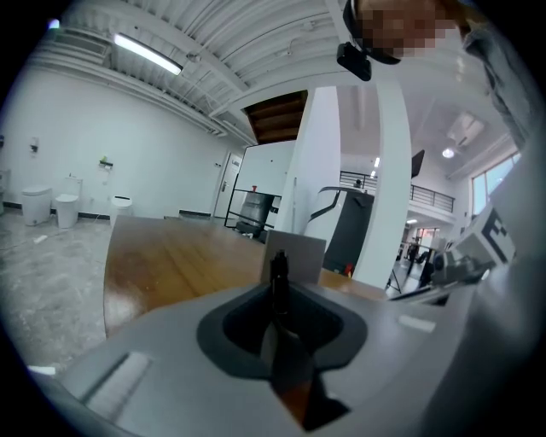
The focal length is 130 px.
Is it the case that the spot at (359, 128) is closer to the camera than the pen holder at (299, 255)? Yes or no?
no
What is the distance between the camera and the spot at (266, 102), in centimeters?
173.9 centimeters
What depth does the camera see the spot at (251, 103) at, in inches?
65.5 inches
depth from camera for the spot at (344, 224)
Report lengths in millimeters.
1104 millimeters
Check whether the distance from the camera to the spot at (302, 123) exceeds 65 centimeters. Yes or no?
yes
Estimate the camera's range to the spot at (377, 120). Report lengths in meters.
2.145 meters
